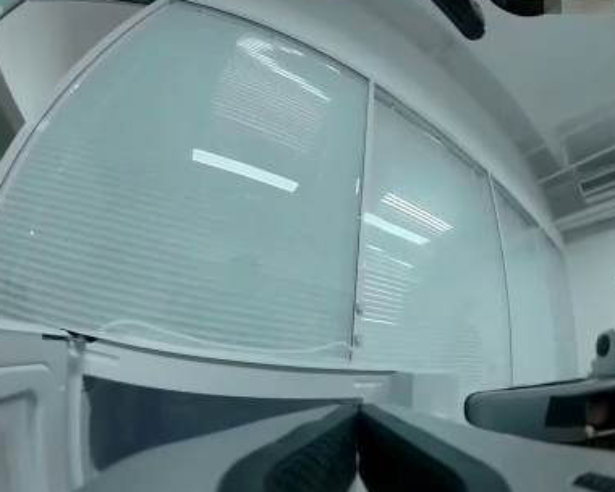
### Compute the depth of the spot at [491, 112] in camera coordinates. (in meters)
2.030

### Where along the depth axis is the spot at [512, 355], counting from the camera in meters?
0.946

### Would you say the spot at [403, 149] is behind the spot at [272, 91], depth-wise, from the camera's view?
Yes

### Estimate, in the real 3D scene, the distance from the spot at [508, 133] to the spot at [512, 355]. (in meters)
2.542

